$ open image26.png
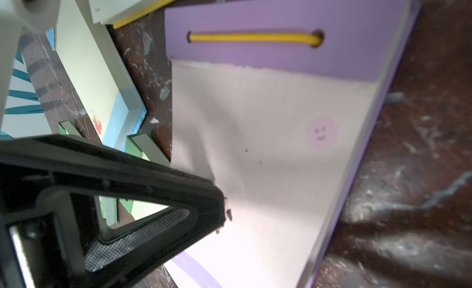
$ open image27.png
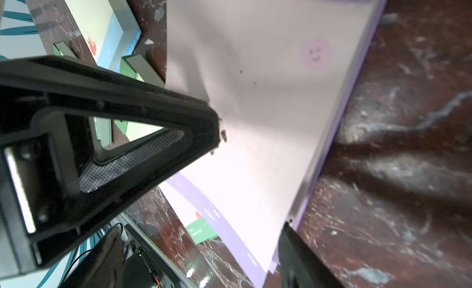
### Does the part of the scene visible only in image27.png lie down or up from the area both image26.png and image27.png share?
Down

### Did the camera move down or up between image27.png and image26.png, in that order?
Up

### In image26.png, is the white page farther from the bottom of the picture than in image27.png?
No

